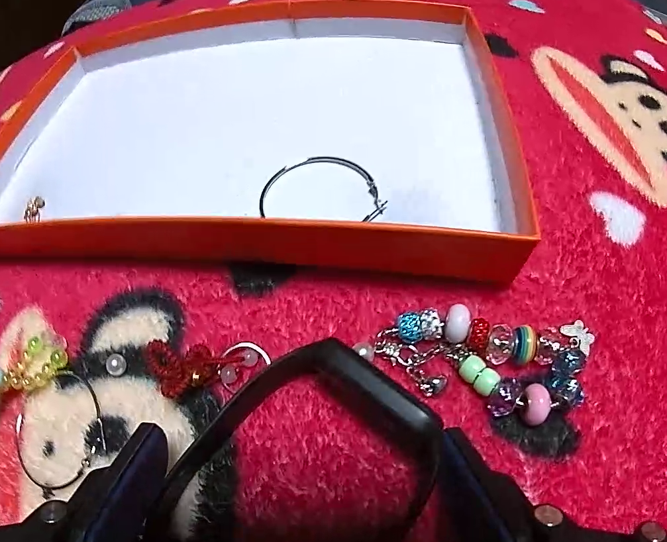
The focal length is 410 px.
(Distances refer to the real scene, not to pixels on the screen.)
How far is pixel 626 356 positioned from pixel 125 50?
0.362m

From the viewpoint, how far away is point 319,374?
0.128 m

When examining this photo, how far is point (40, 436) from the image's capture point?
0.121 m

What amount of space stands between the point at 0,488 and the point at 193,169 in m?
0.173

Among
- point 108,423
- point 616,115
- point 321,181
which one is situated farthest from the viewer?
point 616,115

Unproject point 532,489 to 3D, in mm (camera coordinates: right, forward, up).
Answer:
(63, 101, -64)

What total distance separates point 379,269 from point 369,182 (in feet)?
0.144

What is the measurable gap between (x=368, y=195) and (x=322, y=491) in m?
0.114

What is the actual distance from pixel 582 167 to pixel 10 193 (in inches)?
13.08

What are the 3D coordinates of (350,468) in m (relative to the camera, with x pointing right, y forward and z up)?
(0.006, 0.111, -0.058)

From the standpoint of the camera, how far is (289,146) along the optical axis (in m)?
0.186

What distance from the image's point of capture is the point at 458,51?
22.8 centimetres

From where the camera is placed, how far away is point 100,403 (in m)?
0.127

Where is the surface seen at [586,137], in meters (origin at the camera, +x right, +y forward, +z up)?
(0.139, 0.184, 0.077)

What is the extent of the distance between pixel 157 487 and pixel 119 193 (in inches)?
5.76

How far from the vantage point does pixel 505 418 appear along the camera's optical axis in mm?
116

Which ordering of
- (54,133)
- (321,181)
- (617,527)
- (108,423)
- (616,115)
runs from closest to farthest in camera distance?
(617,527)
(108,423)
(321,181)
(616,115)
(54,133)

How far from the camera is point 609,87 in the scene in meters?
0.208

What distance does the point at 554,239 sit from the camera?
153 millimetres

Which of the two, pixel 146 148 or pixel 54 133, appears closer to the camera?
pixel 146 148

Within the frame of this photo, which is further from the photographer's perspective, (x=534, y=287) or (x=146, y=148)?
(x=146, y=148)

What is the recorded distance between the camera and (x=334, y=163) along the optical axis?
0.584ft

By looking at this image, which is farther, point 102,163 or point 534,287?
point 102,163
